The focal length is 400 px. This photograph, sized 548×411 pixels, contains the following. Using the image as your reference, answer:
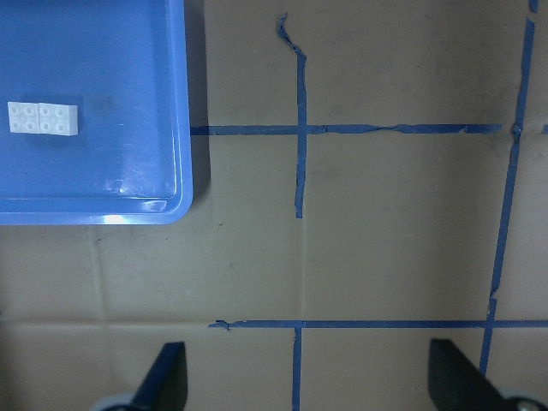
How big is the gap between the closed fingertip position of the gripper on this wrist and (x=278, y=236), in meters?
0.30

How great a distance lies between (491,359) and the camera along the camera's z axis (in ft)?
1.64

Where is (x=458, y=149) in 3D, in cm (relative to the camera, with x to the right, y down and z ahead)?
(20.2, -6.4, 43.8)

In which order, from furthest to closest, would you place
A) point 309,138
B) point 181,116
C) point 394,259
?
point 394,259, point 309,138, point 181,116

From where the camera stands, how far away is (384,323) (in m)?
0.49

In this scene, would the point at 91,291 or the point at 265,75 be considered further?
the point at 91,291

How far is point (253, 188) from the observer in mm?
451

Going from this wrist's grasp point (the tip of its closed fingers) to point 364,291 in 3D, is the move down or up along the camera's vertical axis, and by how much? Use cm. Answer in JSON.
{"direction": "down", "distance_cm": 4.4}

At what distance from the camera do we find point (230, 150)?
0.44 meters

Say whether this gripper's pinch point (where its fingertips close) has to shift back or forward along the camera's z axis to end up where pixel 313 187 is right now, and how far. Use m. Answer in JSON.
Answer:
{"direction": "forward", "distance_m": 0.290}

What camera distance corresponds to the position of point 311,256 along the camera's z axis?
0.47 meters

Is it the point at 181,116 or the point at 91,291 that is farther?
the point at 91,291

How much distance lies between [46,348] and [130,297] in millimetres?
133

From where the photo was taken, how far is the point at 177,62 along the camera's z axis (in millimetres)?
390

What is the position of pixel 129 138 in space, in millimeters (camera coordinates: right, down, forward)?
(-160, -75, 436)

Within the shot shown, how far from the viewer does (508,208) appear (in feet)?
1.49

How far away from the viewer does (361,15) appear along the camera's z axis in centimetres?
40.7

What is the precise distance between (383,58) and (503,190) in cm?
20.2

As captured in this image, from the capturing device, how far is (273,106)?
42.9 cm

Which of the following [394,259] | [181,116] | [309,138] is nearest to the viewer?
[181,116]

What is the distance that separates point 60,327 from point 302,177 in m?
0.35

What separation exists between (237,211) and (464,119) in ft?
0.88

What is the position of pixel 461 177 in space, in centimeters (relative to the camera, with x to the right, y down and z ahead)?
(20.9, -3.3, 44.6)

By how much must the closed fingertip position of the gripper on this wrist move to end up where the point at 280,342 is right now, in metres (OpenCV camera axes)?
(-0.006, 0.111, 0.336)

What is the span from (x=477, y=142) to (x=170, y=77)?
0.34m

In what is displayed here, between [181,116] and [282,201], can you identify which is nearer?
[181,116]

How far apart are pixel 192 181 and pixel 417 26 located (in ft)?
0.93
